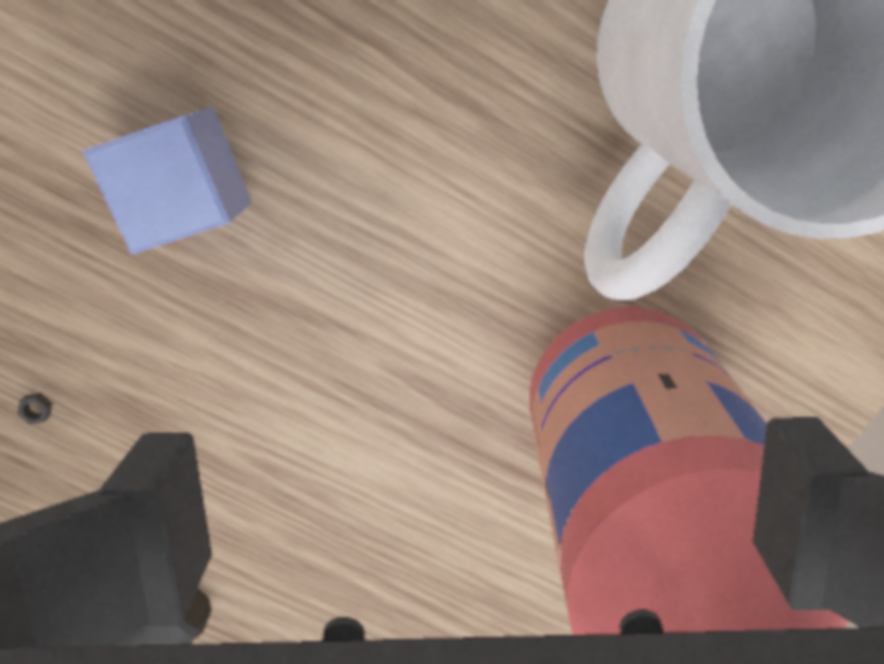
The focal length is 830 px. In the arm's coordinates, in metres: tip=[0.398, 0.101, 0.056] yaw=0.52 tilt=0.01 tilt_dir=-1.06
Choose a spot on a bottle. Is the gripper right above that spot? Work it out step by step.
Bottle: at (653, 478)
Spot straight below the gripper: (469, 267)
Gap right in the picture ~ 0.039 m
Gap up in the picture ~ -0.019 m
Picture right, in the arm's axes = (cos(yaw), sin(yaw)) = (cos(0.52), sin(0.52)) = (0.868, 0.497)
Picture up, in the arm's axes = (-sin(yaw), cos(yaw)) = (-0.497, 0.868)
Move = gap right * picture right + gap up * picture up = 0.039 * (0.868, 0.497) + (-0.019) * (-0.497, 0.868) = (0.043, 0.003) m
New position = tip + move = (0.398, 0.101) + (0.043, 0.003) = (0.441, 0.104) m
Length of the move = sqrt(0.043**2 + 0.003**2) = 0.043 m
Lined up (within 0.02 m)? 0.043 >= 0.02, so no
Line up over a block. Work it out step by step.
Block: at (169, 181)
Spot straight below the gripper: (469, 267)
Gap right in the picture ~ -0.085 m
Gap up in the picture ~ 0.036 m
Picture right, in the arm's axes = (cos(yaw), sin(yaw)) = (cos(0.52), sin(0.52)) = (0.868, 0.497)
Picture up, in the arm's axes = (-sin(yaw), cos(yaw)) = (-0.497, 0.868)
Move = gap right * picture right + gap up * picture up = -0.085 * (0.868, 0.497) + 0.036 * (-0.497, 0.868) = (-0.092, -0.011) m
New position = tip + move = (0.398, 0.101) + (-0.092, -0.011) = (0.306, 0.090) m
Length of the move = sqrt((-0.092)**2 + (-0.011)**2) = 0.093 m
Already lined up (within 0.02 m)? 0.093 >= 0.02, so no
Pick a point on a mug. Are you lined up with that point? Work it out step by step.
Mug: at (801, 115)
Spot straight below the gripper: (469, 267)
Gap right in the picture ~ 0.098 m
Gap up in the picture ~ 0.048 m
Picture right, in the arm's axes = (cos(yaw), sin(yaw)) = (cos(0.52), sin(0.52)) = (0.868, 0.497)
Picture up, in the arm's axes = (-sin(yaw), cos(yaw)) = (-0.497, 0.868)
Move = gap right * picture right + gap up * picture up = 0.098 * (0.868, 0.497) + 0.048 * (-0.497, 0.868) = (0.061, 0.090) m
New position = tip + move = (0.398, 0.101) + (0.061, 0.090) = (0.459, 0.191) m
Length of the move = sqrt(0.061**2 + 0.090**2) = 0.109 m
Lined up (within 0.02 m)? 0.109 >= 0.02, so no
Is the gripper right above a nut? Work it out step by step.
Nut: at (30, 413)
Spot straight below the gripper: (469, 267)
Gap right in the picture ~ -0.157 m
Gap up in the picture ~ -0.048 m
Picture right, in the arm's axes = (cos(yaw), sin(yaw)) = (cos(0.52), sin(0.52)) = (0.868, 0.497)
Picture up, in the arm's axes = (-sin(yaw), cos(yaw)) = (-0.497, 0.868)
Move = gap right * picture right + gap up * picture up = -0.157 * (0.868, 0.497) + (-0.048) * (-0.497, 0.868) = (-0.112, -0.120) m
New position = tip + move = (0.398, 0.101) + (-0.112, -0.120) = (0.286, -0.019) m
Length of the move = sqrt((-0.112)**2 + (-0.120)**2) = 0.164 m
Lined up (within 0.02 m)? 0.164 >= 0.02, so no
